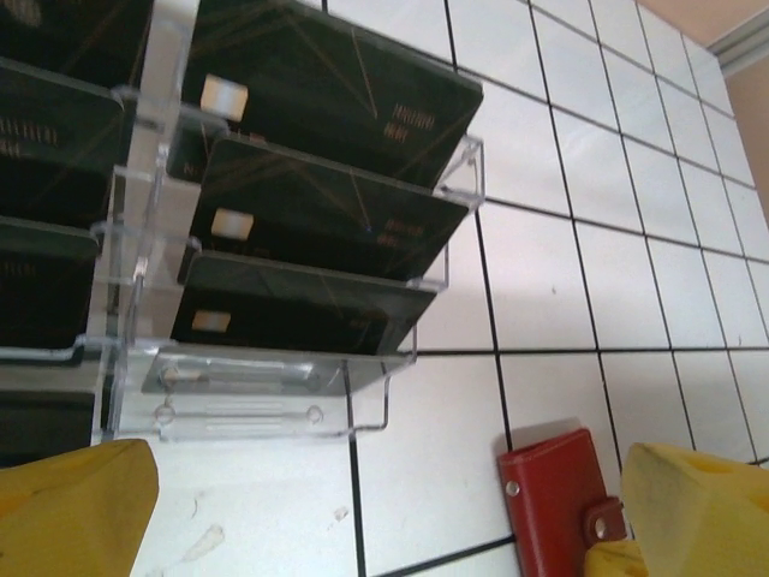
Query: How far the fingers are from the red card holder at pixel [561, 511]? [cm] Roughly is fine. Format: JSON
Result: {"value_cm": 20}
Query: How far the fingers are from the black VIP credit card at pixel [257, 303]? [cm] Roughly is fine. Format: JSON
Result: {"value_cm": 8}
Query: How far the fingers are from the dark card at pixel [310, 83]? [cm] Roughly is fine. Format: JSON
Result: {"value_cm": 10}
